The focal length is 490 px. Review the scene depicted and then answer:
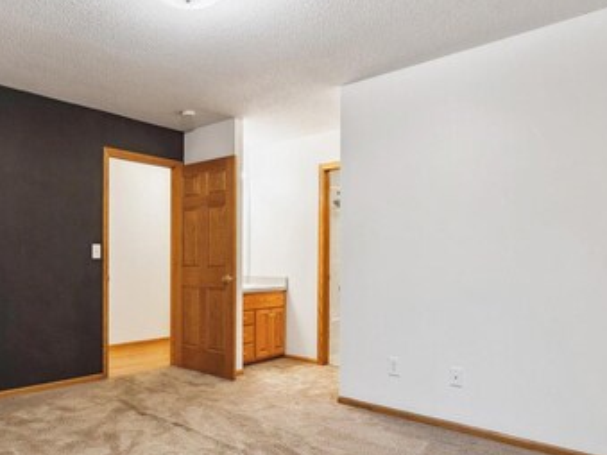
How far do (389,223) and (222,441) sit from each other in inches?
79.1

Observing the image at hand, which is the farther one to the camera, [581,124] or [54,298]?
[54,298]

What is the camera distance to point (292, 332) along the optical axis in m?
5.80

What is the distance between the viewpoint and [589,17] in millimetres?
3264

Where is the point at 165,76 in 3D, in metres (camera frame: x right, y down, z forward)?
(-1.08, -1.16, 3.75)

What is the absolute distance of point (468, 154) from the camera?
362 centimetres

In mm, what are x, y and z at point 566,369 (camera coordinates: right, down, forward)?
(1505, 852, 3156)

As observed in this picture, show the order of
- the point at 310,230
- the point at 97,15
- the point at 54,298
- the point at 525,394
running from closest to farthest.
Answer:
the point at 97,15 → the point at 525,394 → the point at 54,298 → the point at 310,230

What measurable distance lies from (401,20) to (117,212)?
4561 mm

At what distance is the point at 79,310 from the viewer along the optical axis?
4.21m

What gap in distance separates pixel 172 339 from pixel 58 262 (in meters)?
1.64

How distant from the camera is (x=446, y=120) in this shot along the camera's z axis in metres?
3.72

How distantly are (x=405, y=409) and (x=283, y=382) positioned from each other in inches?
50.9

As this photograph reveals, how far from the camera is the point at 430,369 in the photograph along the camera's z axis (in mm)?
3637

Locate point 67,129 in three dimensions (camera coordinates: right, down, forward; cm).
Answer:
(-217, -90, 425)

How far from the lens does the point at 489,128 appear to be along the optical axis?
3.55 metres

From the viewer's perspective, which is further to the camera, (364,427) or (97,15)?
(364,427)

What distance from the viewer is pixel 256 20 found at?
300 cm

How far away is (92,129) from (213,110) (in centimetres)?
117

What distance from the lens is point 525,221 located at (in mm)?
3370

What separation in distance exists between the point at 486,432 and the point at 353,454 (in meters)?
0.98

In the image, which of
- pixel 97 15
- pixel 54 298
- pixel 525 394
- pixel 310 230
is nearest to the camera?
pixel 97 15

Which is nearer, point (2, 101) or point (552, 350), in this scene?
point (552, 350)
